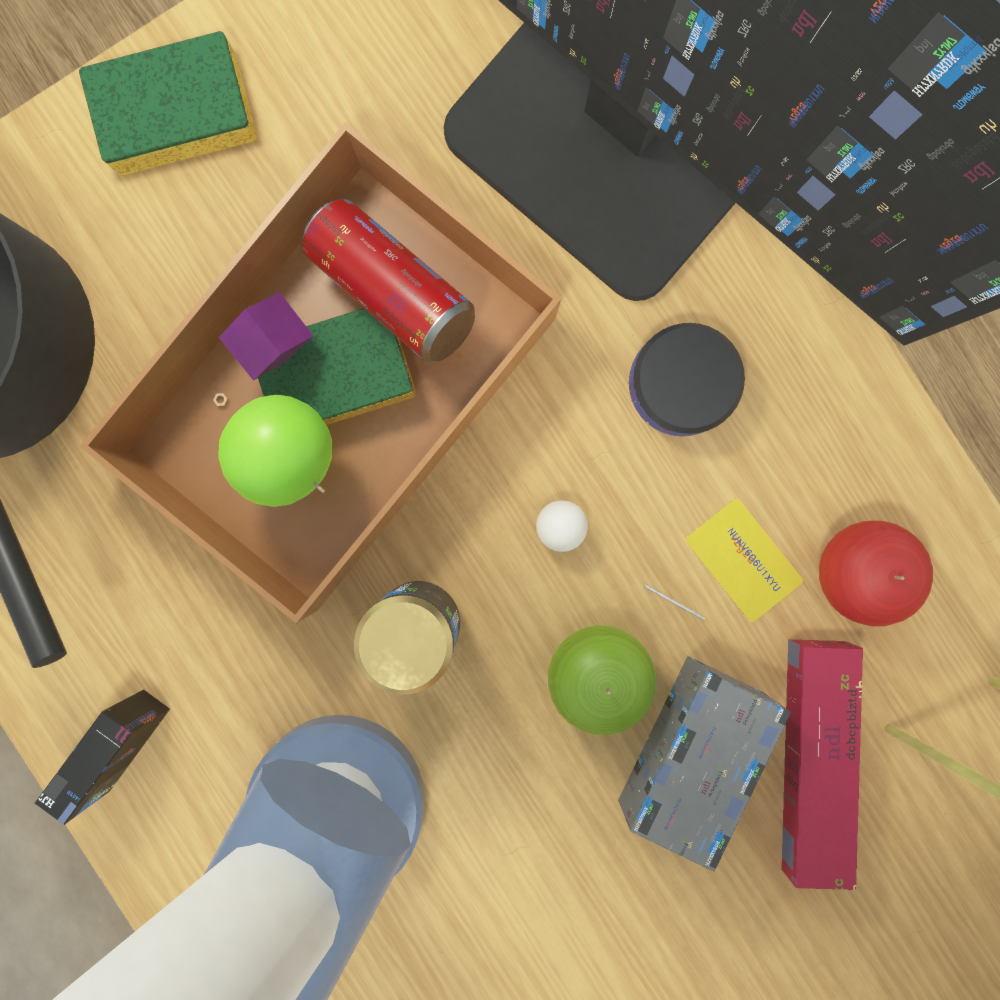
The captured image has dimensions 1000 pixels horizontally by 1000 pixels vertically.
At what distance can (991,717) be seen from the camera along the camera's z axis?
2.352 feet

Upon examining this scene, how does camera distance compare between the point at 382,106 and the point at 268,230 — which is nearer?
the point at 268,230

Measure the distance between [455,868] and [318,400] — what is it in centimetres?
38.4

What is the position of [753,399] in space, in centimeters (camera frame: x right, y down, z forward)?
(20.2, -8.0, 71.8)

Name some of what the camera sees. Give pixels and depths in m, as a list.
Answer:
- can [408, 638]: 0.595 m
- box [701, 763]: 0.647 m

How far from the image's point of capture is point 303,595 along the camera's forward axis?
0.709m

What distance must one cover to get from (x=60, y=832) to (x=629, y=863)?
2.123 feet

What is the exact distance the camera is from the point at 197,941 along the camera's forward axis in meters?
0.388

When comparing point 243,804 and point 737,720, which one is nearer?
point 243,804

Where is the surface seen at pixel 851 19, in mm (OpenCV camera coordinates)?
(158, -216, 404)

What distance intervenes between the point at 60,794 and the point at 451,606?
30.7 cm

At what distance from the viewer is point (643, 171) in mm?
709

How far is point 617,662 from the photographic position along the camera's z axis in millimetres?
646

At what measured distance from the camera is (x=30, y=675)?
717 millimetres

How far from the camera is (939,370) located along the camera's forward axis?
1328mm

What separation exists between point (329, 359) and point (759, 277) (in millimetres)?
346

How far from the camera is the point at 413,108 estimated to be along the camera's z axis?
71.9 cm

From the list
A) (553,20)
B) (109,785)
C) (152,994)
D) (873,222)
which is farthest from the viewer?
(109,785)
